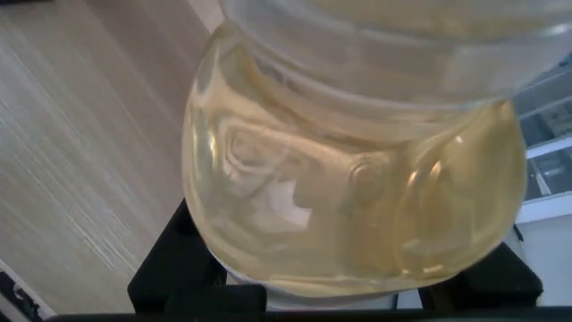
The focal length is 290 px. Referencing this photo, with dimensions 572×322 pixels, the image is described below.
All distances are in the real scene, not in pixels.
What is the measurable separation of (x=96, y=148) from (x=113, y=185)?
0.166 ft

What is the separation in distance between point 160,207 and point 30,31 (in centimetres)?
26.7

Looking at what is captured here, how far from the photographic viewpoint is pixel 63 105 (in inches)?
13.73

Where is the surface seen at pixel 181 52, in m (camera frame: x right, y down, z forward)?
(-0.189, -0.196, 0.528)

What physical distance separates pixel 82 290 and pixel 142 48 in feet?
1.18

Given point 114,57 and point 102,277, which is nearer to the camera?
point 102,277

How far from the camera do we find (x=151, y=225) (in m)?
0.37

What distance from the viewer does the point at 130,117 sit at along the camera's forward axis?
40.6cm

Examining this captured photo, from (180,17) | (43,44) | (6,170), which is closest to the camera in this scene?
(6,170)

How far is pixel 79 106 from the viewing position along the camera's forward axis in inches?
14.24

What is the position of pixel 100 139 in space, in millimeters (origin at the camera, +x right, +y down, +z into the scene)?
(-234, -25, 366)

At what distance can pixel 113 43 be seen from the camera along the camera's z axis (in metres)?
0.43

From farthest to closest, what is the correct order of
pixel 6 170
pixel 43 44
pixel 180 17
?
pixel 180 17, pixel 43 44, pixel 6 170

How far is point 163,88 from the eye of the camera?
0.47 metres

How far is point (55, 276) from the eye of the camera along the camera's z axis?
11.27 inches

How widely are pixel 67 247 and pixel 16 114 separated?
15.4cm

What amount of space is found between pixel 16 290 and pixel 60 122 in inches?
7.16

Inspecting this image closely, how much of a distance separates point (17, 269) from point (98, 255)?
66mm

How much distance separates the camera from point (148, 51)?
0.47 meters

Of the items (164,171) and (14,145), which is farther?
(164,171)

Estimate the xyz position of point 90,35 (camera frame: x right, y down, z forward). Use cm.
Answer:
(-27.7, -17.7, 41.0)

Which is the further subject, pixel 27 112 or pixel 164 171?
pixel 164 171

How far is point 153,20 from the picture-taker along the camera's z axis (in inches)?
19.95
